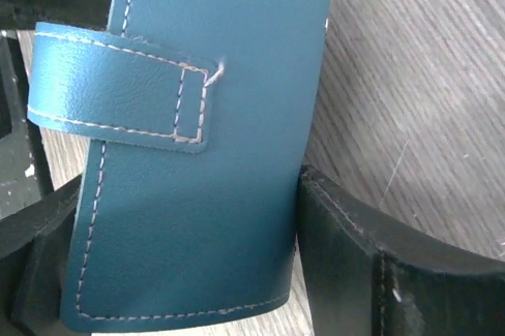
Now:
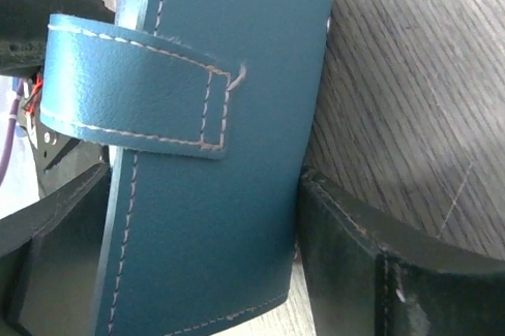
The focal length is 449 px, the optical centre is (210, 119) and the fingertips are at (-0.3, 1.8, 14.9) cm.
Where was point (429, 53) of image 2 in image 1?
[373, 59]
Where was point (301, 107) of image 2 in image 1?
[298, 105]
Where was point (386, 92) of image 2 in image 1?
[338, 88]
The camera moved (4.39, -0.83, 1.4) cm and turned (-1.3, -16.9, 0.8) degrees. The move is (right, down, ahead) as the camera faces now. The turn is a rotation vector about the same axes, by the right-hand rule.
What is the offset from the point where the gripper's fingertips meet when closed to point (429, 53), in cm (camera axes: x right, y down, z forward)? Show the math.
In image 1: (373, 59)
Lens distortion: small
Corrected for the turn = (373, 59) rotated by (1.3, 16.9, -0.8) degrees = (546, 33)
Disparity in x = 546 - 429 = 117 px
Pixels from centre = 546 - 210 = 336 px
Depth = (focal length × move right - pixels from centre × move ahead) / disparity = (449 × 4.39 - 336 × 1.4) / 117 = (1971.11 - 470.4) / 117 = 1500.71 / 117 = 12.8 cm
Right of the camera = (x - centre x) × depth / focal length = (429 - 210) × 12.8 / 449 = 6.2 cm
Down from the camera = (y - centre y) × depth / focal length = (53 - 119) × 12.8 / 449 = -1.9 cm
From the fingertips = (right, down, depth) - fingertips = (6.2, -1.9, 12.8) - (-0.3, 1.8, 14.9) = (6.5, -3.7, -2.1) cm
Between the fingers? no
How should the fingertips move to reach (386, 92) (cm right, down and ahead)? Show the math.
In image 1: (338, 88)
Lens distortion: small
Corrected for the turn = (338, 88) rotated by (1.3, 16.9, -0.8) degrees = (499, 69)
Disparity in x = 499 - 386 = 113 px
Pixels from centre = 499 - 210 = 289 px
Depth = (focal length × move right - pixels from centre × move ahead) / disparity = (449 × 4.39 - 289 × 1.4) / 113 = (1971.11 - 404.6) / 113 = 1566.51 / 113 = 13.9 cm
Right of the camera = (x - centre x) × depth / focal length = (386 - 210) × 13.9 / 449 = 5.4 cm
Down from the camera = (y - centre y) × depth / focal length = (92 - 119) × 13.9 / 449 = -0.8 cm
From the fingertips = (right, down, depth) - fingertips = (5.4, -0.8, 13.9) - (-0.3, 1.8, 14.9) = (5.7, -2.6, -1.0) cm
Between the fingers? no
